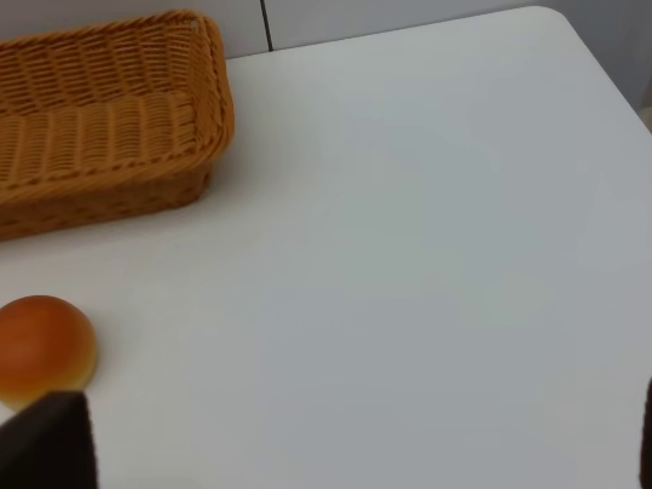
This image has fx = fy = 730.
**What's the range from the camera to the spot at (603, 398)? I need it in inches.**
16.4

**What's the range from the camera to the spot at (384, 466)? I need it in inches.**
15.7

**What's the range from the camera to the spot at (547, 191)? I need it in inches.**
21.1

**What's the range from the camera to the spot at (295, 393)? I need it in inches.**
17.2

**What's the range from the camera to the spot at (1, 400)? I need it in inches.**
16.7

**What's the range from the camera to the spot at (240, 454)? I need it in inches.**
16.3

